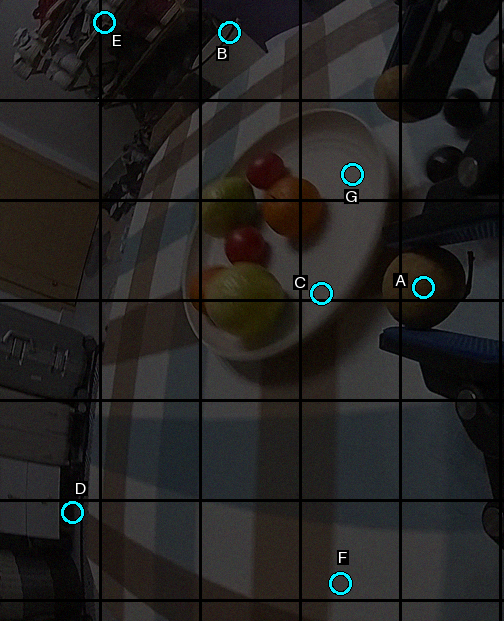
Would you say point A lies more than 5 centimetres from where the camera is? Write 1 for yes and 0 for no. 1
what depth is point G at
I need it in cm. 25.4 centimetres, roughly.
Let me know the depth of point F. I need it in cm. Looks like 17.2 centimetres.
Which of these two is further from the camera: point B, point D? The farther one is point D.
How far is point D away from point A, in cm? The distance is about 190.4 centimetres.
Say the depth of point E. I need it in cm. 112.7 centimetres.
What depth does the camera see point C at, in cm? Approximately 24.3 centimetres.
